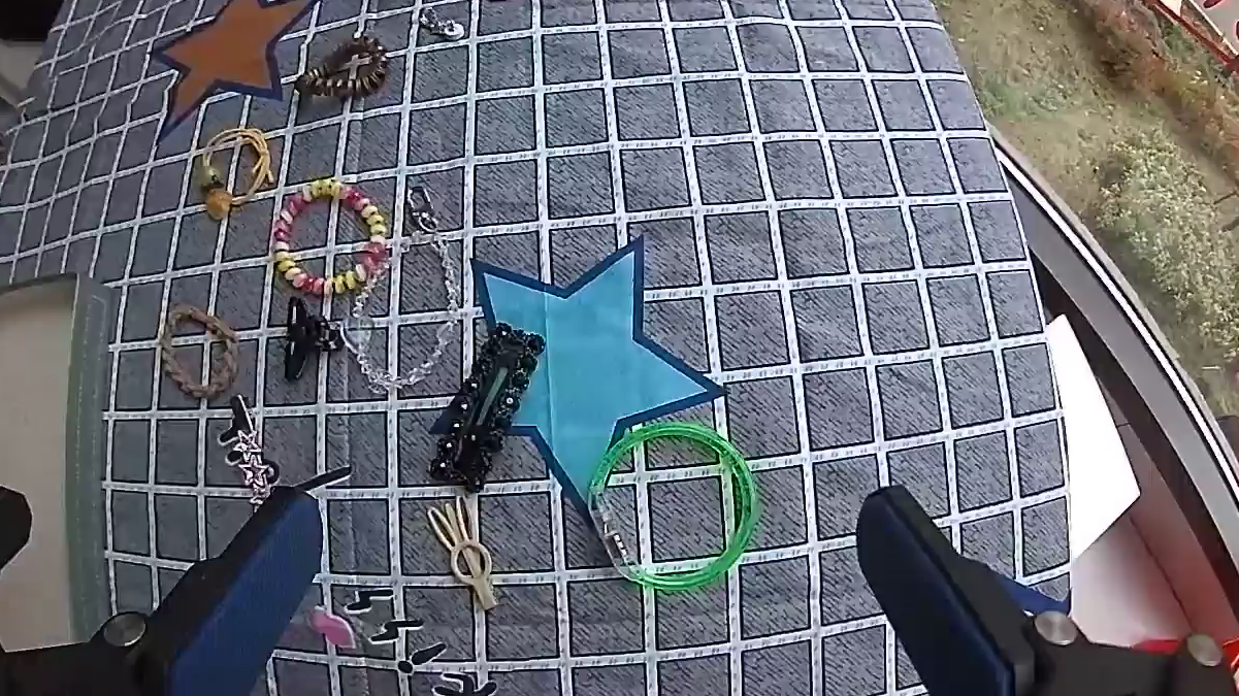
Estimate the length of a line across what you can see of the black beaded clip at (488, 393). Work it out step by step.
Real span ~ 7.9 cm
Edge pixels: (450, 482), (516, 330)
Apparent span = sqrt((516 - 450)**2 + (482 - 330)**2) = 166 px
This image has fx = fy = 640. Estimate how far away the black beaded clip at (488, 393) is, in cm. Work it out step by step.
Distance = focal length * real span / apparent span = 640 * 7.9 / 166 = 30.5 cm
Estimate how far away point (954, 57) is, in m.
0.34
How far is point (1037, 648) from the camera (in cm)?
5.8
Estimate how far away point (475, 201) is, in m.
0.33
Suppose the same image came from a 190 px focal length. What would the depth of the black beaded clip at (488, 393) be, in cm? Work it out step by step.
Distance = focal length * real span / apparent span = 190 * 7.9 / 166 = 9.0 cm
